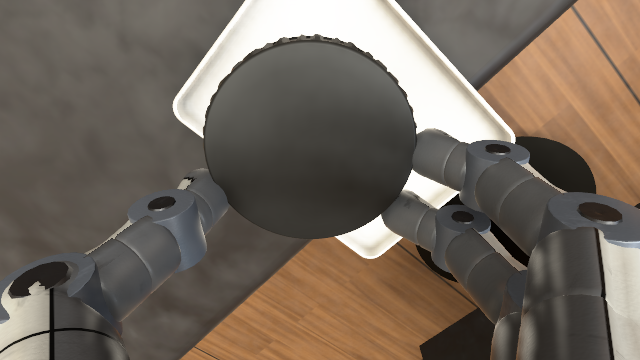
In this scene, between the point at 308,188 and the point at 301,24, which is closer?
the point at 308,188

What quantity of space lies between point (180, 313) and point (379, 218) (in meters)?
0.178

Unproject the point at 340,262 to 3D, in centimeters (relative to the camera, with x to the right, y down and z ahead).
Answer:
(7.2, 29.0, 126.7)

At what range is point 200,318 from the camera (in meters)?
0.291

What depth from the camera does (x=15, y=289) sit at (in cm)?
7.3

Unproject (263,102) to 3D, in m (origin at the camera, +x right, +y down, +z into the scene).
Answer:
(-0.017, -0.023, 0.107)

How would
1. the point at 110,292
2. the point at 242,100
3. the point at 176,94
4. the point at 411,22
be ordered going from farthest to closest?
the point at 176,94
the point at 411,22
the point at 242,100
the point at 110,292

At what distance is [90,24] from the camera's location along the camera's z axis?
0.189 meters

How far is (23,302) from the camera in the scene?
7.0 centimetres

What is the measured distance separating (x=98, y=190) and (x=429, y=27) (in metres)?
0.225

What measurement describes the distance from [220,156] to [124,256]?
42 mm

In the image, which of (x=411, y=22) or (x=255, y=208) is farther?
(x=411, y=22)

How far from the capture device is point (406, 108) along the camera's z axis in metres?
0.109

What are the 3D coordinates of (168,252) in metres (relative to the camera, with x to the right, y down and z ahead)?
(-0.040, 0.019, 0.095)

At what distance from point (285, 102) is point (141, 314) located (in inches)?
10.25

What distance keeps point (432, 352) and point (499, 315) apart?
726 mm

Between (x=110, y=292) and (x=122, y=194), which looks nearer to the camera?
(x=110, y=292)

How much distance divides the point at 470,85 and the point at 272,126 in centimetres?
12.7

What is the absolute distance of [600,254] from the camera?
0.059 meters

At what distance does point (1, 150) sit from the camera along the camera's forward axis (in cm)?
22.3

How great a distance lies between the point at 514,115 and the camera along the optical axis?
40.12 inches

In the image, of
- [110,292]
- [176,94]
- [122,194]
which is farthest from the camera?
[122,194]

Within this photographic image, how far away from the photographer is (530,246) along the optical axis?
0.079 m
